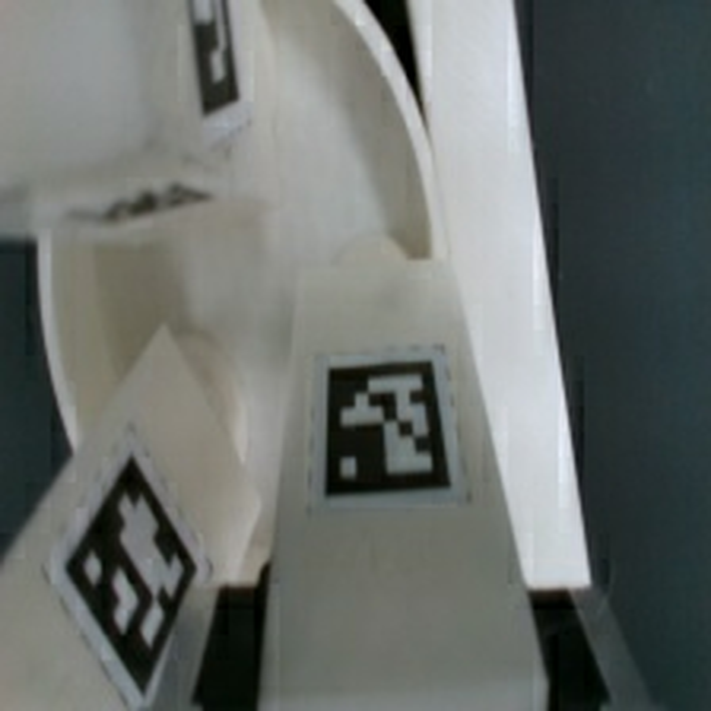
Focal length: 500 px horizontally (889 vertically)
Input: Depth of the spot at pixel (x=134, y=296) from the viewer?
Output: 14.3cm.
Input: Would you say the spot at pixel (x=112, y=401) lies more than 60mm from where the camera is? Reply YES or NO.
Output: YES.
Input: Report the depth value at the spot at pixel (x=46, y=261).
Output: 12.2cm.
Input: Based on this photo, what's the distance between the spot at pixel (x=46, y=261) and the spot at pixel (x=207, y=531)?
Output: 5.5cm.
